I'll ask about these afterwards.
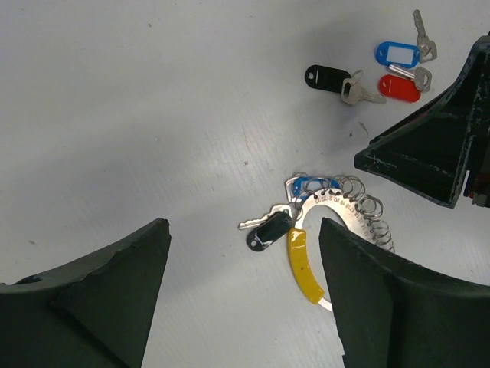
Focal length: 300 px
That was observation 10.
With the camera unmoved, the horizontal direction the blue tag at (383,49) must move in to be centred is left.
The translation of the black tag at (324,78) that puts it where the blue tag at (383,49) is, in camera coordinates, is 6.3 cm to the right, 3.3 cm up and 0.9 cm forward.
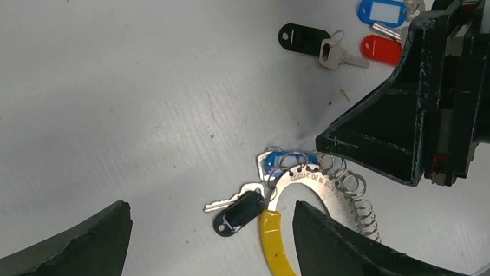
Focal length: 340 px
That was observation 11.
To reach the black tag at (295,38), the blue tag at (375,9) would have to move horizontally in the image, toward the left.
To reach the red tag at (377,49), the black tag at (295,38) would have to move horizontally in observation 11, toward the right.
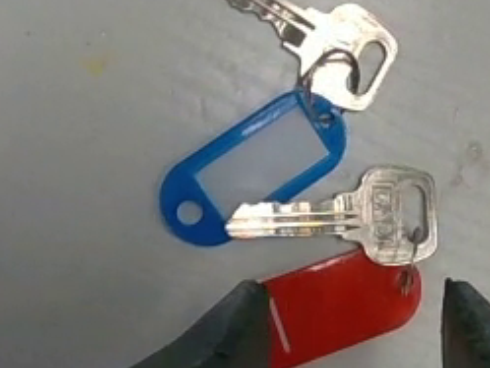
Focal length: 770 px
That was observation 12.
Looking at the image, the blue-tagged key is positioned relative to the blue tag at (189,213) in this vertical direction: up.
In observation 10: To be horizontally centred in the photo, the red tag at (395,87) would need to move left.
